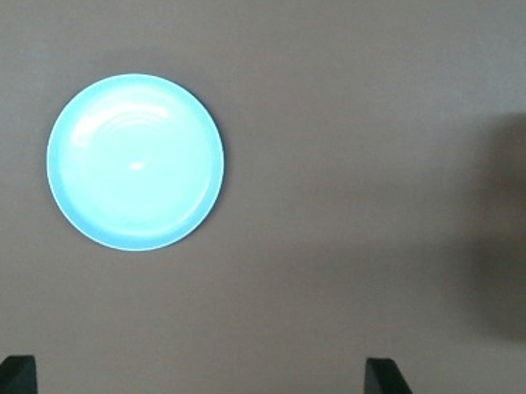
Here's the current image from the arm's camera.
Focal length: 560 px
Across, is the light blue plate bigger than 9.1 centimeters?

yes

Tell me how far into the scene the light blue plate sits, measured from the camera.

about 59.4 centimeters

